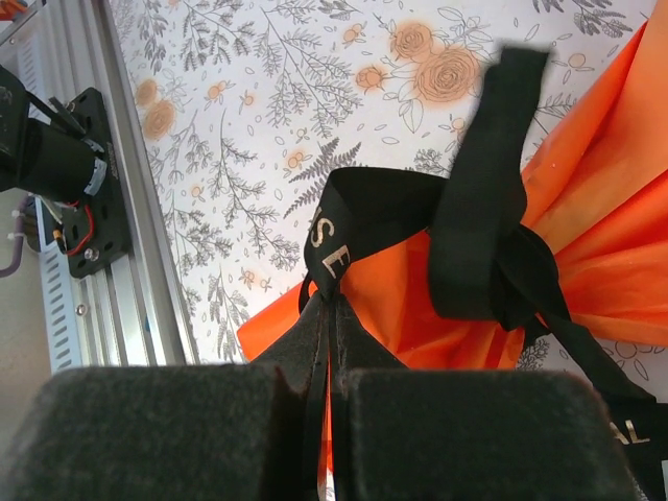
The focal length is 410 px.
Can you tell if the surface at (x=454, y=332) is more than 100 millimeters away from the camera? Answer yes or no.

Yes

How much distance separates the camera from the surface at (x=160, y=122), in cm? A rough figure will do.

It's roughly 39 centimeters from the lens.

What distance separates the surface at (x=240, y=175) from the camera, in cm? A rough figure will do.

33 centimeters.

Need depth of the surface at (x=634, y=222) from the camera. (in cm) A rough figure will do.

17 centimeters.

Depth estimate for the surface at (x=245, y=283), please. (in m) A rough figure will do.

Depth: 0.31 meters.

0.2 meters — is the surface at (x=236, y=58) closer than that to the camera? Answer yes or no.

No

